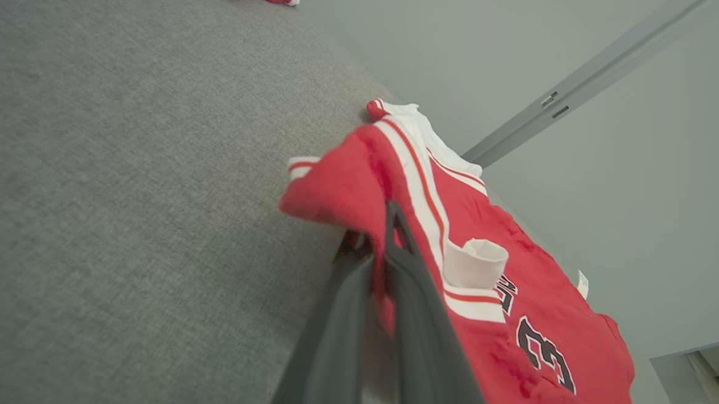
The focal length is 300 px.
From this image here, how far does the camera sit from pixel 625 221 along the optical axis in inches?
27.25

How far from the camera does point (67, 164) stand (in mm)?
107

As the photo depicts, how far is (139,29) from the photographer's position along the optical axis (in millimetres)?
157

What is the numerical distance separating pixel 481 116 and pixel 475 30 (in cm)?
16.8

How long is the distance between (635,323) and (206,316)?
1.259m

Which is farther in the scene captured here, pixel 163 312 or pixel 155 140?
pixel 155 140

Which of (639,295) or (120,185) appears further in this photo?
(639,295)

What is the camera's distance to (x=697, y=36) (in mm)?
452

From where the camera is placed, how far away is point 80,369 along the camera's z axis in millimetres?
87

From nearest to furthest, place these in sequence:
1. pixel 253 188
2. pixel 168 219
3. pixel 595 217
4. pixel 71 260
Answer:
pixel 71 260, pixel 168 219, pixel 253 188, pixel 595 217

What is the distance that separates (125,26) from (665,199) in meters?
0.959

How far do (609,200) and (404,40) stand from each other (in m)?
0.594

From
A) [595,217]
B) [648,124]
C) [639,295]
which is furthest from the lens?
[639,295]

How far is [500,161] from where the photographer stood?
0.669 metres

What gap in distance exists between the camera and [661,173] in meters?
0.604

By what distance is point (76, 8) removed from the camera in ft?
0.460

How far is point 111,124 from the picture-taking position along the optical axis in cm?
12.4

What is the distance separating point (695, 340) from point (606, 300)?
388 mm

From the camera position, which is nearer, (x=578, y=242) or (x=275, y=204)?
(x=275, y=204)

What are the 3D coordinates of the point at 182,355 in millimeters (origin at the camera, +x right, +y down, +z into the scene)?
(-61, 53, 103)

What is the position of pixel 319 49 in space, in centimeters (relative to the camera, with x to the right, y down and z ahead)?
(-3.9, -14.6, 28.2)

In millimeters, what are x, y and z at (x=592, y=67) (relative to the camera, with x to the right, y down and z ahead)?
(430, -250, 521)

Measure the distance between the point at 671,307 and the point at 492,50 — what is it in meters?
0.946
